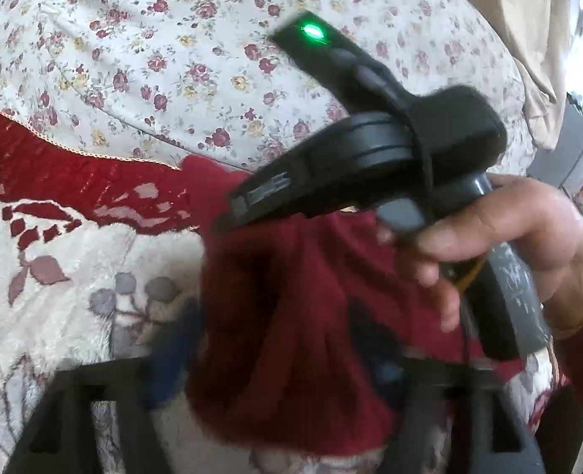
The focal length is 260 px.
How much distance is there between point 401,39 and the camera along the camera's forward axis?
333 millimetres

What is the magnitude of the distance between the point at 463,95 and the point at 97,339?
0.772 feet

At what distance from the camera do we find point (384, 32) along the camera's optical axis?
32.0cm

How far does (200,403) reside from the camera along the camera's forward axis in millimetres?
126

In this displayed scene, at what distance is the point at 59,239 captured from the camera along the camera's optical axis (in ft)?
0.583

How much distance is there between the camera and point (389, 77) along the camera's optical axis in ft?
0.284

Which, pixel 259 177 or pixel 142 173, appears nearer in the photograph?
pixel 259 177

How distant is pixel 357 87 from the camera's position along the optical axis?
9.3 centimetres

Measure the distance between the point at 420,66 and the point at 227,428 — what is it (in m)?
0.586

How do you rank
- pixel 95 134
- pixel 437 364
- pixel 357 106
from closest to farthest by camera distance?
pixel 437 364 < pixel 357 106 < pixel 95 134

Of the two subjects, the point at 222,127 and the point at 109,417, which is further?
the point at 222,127

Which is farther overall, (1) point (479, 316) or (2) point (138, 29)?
(2) point (138, 29)

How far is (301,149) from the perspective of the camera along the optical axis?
3.65 inches

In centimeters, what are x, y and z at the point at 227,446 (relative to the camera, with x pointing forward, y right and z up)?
(11.2, -3.5, -12.5)

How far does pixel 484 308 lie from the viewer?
0.319 feet

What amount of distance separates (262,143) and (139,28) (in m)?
0.267

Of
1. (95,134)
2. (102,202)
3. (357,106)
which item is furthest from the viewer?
(95,134)

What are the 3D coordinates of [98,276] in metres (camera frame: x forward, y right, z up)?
(0.155, -0.146, -0.031)

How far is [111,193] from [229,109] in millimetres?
183

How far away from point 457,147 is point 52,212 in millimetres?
347

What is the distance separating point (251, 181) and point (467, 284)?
11.2 cm

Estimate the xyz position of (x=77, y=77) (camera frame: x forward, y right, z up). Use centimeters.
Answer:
(20.7, -28.9, 22.0)

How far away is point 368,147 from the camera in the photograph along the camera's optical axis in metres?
0.081
